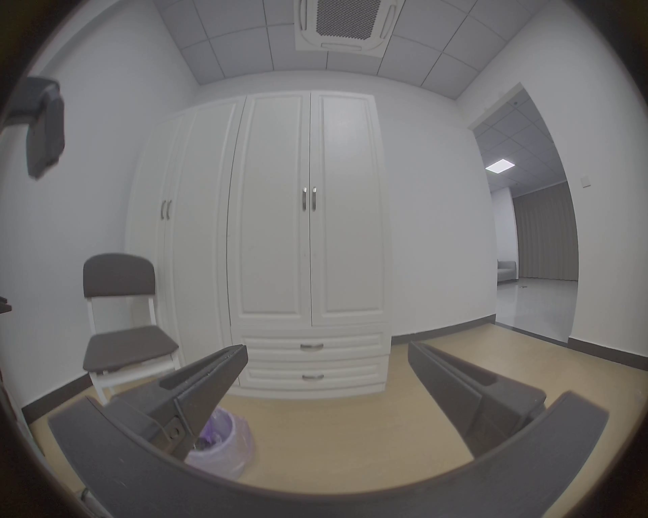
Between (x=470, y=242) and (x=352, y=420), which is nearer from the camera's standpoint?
(x=352, y=420)

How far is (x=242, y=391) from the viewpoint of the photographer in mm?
773

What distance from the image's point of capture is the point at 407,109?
142.1cm

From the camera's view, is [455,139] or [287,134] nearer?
[287,134]

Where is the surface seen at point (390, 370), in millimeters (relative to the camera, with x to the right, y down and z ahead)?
(445, 751, 1019)

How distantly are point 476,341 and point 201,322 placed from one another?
209.6cm

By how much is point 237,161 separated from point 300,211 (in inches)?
17.36

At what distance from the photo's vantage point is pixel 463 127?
1.494 metres

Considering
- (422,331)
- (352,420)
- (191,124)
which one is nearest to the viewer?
(352,420)

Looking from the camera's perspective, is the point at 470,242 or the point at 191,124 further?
the point at 470,242

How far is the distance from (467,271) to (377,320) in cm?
135.8

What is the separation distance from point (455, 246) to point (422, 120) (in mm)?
1396

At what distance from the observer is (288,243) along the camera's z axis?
79.3cm

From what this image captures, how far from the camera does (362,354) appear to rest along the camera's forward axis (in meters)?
0.807

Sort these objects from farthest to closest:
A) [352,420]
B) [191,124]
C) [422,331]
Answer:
1. [422,331]
2. [191,124]
3. [352,420]

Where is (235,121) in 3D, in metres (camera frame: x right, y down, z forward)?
(-0.510, -0.793, 0.771)

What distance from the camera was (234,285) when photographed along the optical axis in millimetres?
770

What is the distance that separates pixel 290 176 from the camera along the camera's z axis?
2.605 feet

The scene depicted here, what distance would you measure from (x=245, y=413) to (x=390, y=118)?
2.548m

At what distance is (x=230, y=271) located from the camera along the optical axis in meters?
0.769

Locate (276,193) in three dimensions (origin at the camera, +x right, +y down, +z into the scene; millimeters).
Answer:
(-228, -314, 789)

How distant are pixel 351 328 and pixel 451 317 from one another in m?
1.307

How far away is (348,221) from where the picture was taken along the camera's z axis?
0.812 m
